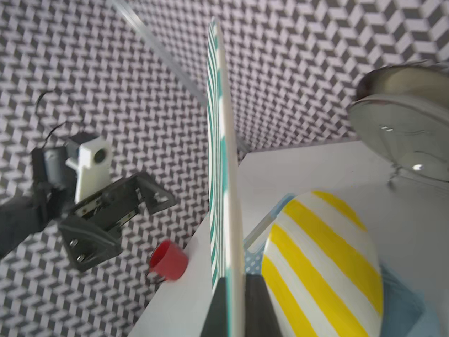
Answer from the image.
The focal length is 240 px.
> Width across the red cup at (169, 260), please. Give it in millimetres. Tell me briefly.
Side to side, the width of the red cup at (169, 260) is about 116 mm.
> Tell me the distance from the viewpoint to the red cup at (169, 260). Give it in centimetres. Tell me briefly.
The depth of the red cup at (169, 260) is 66.8 cm.
